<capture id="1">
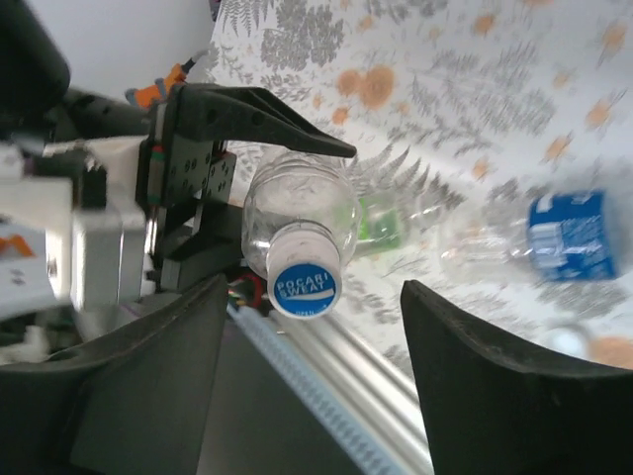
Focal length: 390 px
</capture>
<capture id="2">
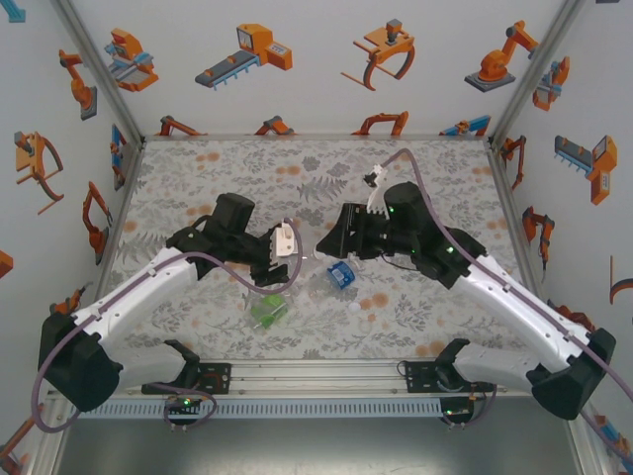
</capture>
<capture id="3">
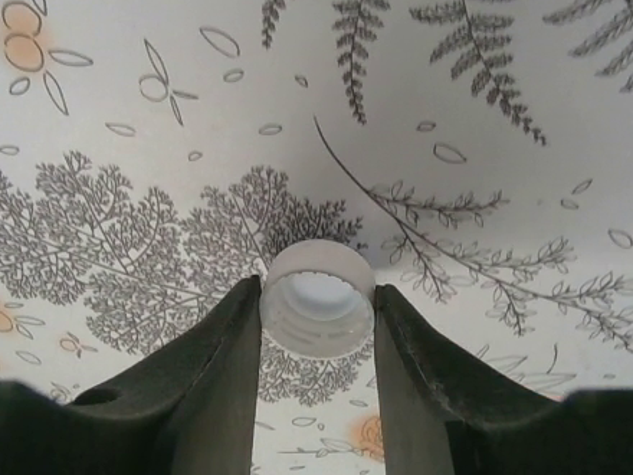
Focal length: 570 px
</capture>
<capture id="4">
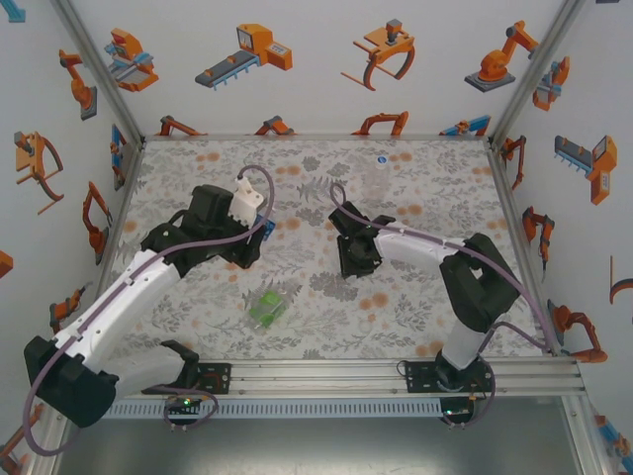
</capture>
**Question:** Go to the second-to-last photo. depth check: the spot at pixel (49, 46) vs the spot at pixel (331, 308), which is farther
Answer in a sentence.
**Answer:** My answer is the spot at pixel (331, 308).

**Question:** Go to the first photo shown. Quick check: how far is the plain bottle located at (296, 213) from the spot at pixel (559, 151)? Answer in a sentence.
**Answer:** That's roughly 253mm.

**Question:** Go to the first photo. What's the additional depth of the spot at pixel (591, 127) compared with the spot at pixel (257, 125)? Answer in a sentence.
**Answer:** My estimate is 91mm.

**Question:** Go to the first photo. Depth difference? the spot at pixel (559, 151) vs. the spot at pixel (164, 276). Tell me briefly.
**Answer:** Roughly 106mm farther from the camera.

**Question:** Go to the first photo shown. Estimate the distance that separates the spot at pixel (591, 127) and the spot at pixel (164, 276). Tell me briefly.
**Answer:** approx 327mm

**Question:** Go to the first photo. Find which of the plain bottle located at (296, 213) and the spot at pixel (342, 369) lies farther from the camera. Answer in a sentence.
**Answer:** The spot at pixel (342, 369) is the more distant one.

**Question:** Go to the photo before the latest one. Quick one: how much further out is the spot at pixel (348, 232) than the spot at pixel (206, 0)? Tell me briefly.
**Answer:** Close to 31mm.

